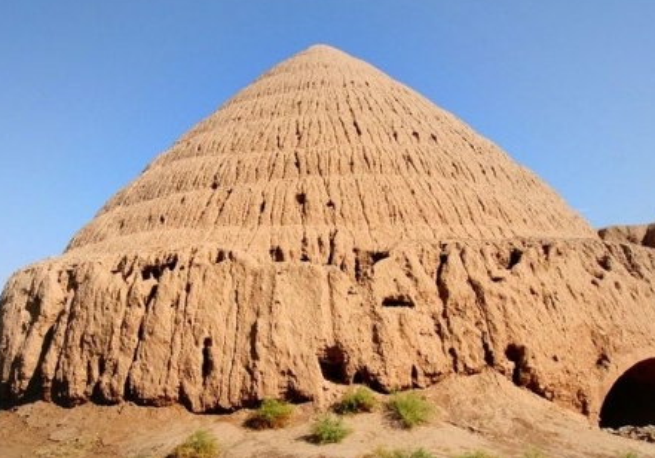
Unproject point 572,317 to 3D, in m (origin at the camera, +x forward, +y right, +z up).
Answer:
(14.54, 5.91, -2.13)

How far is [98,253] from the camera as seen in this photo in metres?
17.4

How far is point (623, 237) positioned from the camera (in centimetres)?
3037

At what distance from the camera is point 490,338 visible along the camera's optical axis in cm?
1396

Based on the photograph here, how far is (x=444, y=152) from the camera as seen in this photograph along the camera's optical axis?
1905cm

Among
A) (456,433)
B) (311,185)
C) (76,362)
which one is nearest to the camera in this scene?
(456,433)

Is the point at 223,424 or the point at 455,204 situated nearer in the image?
the point at 223,424

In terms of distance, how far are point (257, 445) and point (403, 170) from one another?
8991 mm

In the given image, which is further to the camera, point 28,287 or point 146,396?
point 28,287

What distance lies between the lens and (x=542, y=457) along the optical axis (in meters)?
11.0

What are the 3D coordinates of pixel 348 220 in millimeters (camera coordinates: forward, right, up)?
(16144, 550, 206)

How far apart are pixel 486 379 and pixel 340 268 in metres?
4.23

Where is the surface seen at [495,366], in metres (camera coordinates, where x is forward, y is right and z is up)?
(13.81, 3.83, -3.13)

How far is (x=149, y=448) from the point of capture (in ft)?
39.8

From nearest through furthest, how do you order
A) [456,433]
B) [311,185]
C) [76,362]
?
[456,433], [76,362], [311,185]

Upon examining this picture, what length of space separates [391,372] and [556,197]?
11.2 metres

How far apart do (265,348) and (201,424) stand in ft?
6.54

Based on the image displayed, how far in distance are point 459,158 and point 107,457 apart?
1272 centimetres

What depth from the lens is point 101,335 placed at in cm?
1443

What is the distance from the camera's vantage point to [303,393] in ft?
42.6

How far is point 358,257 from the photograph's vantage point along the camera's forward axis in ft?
49.1

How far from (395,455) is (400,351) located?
328cm
